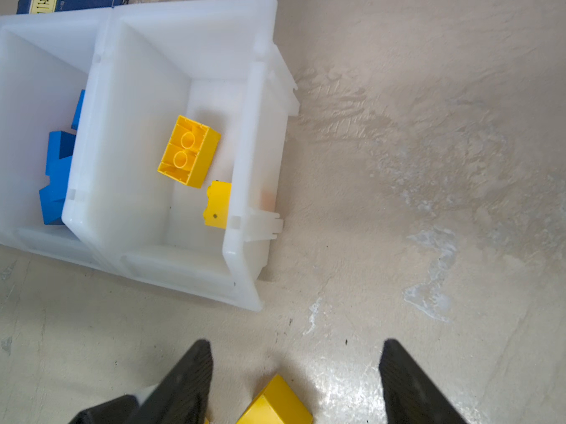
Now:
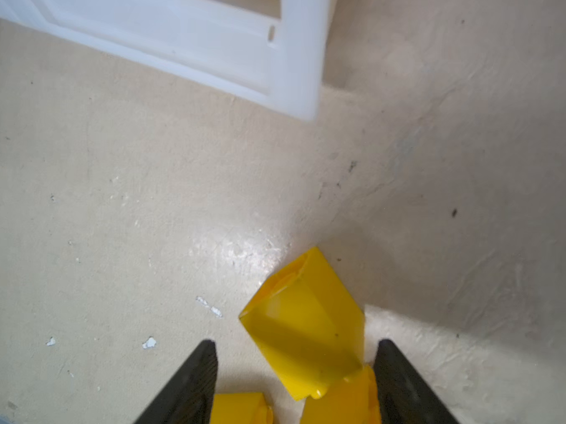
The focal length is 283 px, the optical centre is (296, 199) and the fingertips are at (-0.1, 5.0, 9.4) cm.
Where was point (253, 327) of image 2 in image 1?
out of view
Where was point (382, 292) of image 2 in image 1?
[320, 397]
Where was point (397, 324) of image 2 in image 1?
[333, 419]
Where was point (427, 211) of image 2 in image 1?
[332, 343]
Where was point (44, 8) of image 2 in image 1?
[135, 272]
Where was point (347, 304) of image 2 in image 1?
[296, 410]
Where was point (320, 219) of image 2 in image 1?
[278, 355]
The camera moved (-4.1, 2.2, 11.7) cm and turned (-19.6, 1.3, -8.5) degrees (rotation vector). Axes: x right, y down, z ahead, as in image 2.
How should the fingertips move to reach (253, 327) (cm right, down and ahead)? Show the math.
Match in image 1: out of view, so can't triangulate
Depth by eye ≈ 10.8 cm
Right of the camera ≈ -1.7 cm
Down from the camera ≈ 4.6 cm
From the fingertips = (right, down, depth) - fingertips = (-1.7, 4.6, 10.8) - (-0.1, 5.0, 9.4) = (-1.6, -0.4, 1.4) cm
Between the fingers? maybe
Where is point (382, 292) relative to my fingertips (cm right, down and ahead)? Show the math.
Match in image 1: (320, 397)
Lens distortion: small
With the camera's turn undone = (320, 397) rotated by (19.6, -1.3, 8.5) degrees = (292, 278)
Parallax in x = 292 - 382 = -90 px
Pixels from centre = 292 - 296 = -4 px
Depth = (focal length · move right - pixels from centre · move ahead) / parallax = (283 · (-4.1) - (-4) · 11.7) / (-90) = (-1160.3 - (-46.8)) / (-90) = -1113.5 / (-90) = 12.4 cm
Right of the camera ≈ 3.7 cm
Down from the camera ≈ 3.8 cm
From the fingertips = (right, down, depth) - fingertips = (3.7, 3.8, 12.4) - (-0.1, 5.0, 9.4) = (3.8, -1.2, 3.0) cm
Between the fingers? no
